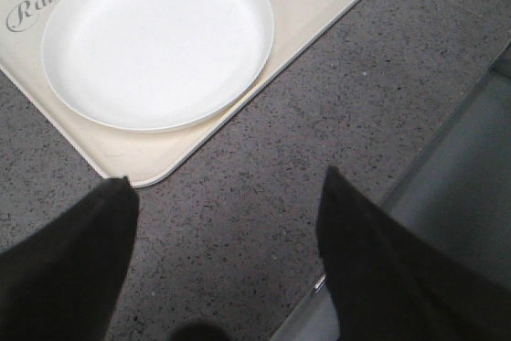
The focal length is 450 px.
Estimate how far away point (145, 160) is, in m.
0.32
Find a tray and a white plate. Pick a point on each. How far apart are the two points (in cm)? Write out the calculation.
Tray: at (4, 13), depth ≈ 40.4 cm
White plate: at (160, 38), depth ≈ 37.1 cm
Offset across the image ≈ 14.7 cm
Depth offset = 40.4 − 37.1 = 3.3 cm
Total distance = √(offset across the image² + depth offset²) = √(14.7² + 3.3²) = 15.1 cm
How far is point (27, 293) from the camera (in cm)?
6.9
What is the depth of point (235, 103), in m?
0.33
